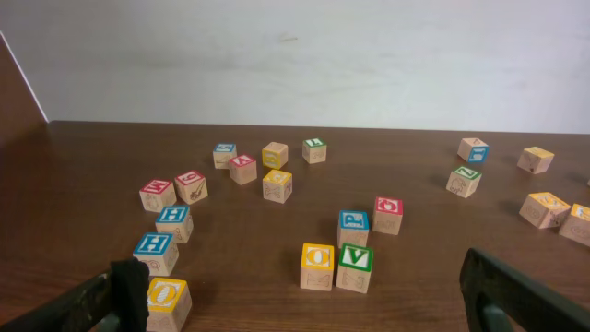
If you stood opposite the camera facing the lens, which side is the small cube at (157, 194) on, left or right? Right.
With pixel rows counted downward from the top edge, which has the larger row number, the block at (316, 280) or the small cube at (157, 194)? The block.
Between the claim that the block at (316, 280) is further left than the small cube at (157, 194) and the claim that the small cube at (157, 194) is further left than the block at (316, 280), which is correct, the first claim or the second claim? The second claim.
